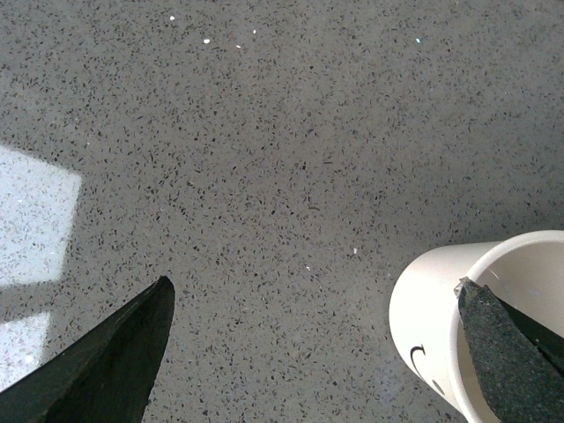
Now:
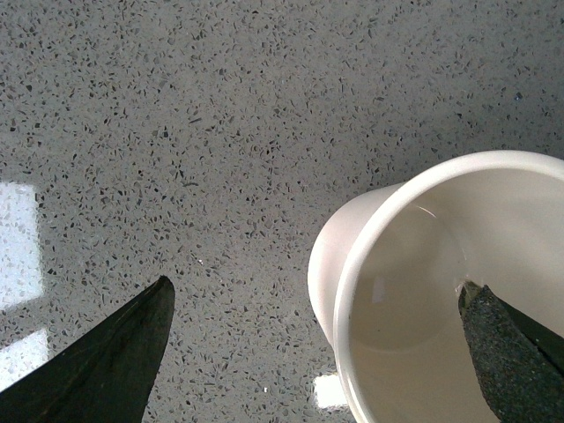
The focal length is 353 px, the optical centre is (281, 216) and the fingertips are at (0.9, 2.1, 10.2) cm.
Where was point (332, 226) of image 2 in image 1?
[421, 266]
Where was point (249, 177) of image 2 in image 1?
[359, 213]
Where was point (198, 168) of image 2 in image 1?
[322, 198]
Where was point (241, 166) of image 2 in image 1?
[354, 204]
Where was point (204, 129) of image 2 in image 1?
[333, 170]
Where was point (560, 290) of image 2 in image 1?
out of view
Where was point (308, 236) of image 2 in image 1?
[394, 269]
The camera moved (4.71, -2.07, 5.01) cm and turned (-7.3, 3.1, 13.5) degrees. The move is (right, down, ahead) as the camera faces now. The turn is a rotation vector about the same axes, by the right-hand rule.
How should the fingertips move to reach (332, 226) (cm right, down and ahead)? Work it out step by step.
In image 1: (421, 266)
Lens distortion: small
With the camera's turn undone = (421, 266) rotated by (7.3, -3.1, -13.5) degrees = (401, 190)
Disparity in x = 401 − 332 = 69 px
Pixels from centre = 401 − 281 = 120 px
Depth = (focal length × move right − pixels from centre × move ahead) / disparity = (353 × 4.71 − 120 × 5.01) / 69 = (1662.63 − 601.2) / 69 = 1061.43 / 69 = 15.4 cm
Right of the camera = (x − centre x) × depth / focal length = (332 − 281) × 15.4 / 353 = 2.2 cm
Down from the camera = (y − centre y) × depth / focal length = (226 − 216) × 15.4 / 353 = 0.4 cm
From the fingertips = (right, down, depth) − fingertips = (2.2, 0.4, 15.4) − (0.9, 2.1, 10.2) = (1.3, -1.7, 5.2) cm
Would the fingertips close on that exact spot? no
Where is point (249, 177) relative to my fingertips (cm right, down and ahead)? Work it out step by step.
In image 1: (359, 213)
Lens distortion: small
With the camera's turn undone = (359, 213) rotated by (7.3, -3.1, -13.5) degrees = (332, 152)
Disparity in x = 332 − 249 = 83 px
Pixels from centre = 332 − 281 = 51 px
Depth = (focal length × move right − pixels from centre × move ahead) / disparity = (353 × 4.71 − 51 × 5.01) / 83 = (1662.63 − 255.51) / 83 = 1407.12 / 83 = 17.0 cm
Right of the camera = (x − centre x) × depth / focal length = (249 − 281) × 17.0 / 353 = -1.5 cm
Down from the camera = (y − centre y) × depth / focal length = (177 − 216) × 17.0 / 353 = -1.9 cm
From the fingertips = (right, down, depth) − fingertips = (-1.5, -1.9, 17.0) − (0.9, 2.1, 10.2) = (-2.4, -4.0, 6.8) cm
Would the fingertips close on that exact spot? no
